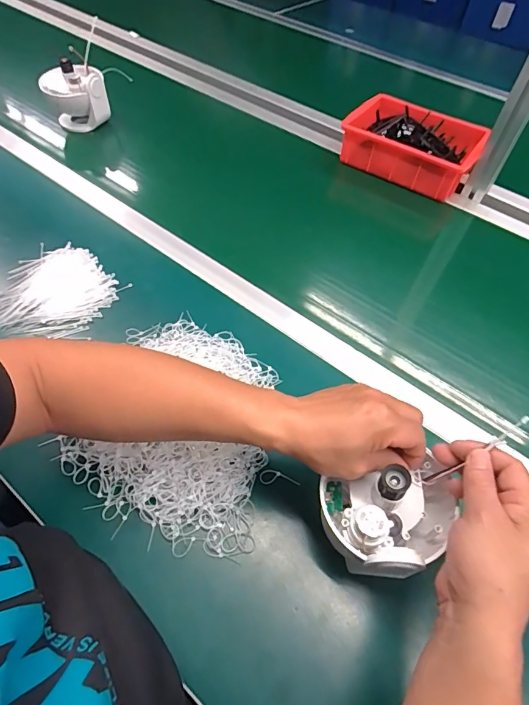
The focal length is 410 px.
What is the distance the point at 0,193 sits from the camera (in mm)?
707

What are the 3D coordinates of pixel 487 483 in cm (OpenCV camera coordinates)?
(16.9, 9.9, 31.0)

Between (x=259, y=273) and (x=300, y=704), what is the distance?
0.794 m

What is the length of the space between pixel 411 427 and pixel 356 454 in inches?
2.10

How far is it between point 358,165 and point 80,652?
2.737ft

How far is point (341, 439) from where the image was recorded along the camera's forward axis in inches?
12.72

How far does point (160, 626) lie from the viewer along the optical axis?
35.7cm

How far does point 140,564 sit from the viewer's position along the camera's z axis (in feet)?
1.258

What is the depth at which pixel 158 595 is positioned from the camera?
1.215 feet

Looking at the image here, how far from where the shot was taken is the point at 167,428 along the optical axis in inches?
13.75

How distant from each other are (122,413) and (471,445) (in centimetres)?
29.0

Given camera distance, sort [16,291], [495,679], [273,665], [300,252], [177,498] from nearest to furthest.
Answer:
[495,679], [273,665], [177,498], [16,291], [300,252]

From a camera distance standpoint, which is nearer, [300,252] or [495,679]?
[495,679]

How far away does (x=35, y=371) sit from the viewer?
322 millimetres

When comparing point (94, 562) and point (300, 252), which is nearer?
point (94, 562)

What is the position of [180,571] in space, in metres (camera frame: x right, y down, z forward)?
(-0.079, 0.205, 0.382)

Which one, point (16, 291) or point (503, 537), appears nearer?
point (503, 537)

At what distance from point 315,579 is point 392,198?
0.704m

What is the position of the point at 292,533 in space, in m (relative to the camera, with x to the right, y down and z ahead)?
(0.029, 0.182, 0.412)

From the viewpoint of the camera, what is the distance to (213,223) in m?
1.005

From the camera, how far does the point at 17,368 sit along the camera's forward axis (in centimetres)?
31.5

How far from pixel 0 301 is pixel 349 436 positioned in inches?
20.11

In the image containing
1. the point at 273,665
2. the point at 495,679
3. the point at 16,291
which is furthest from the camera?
the point at 16,291
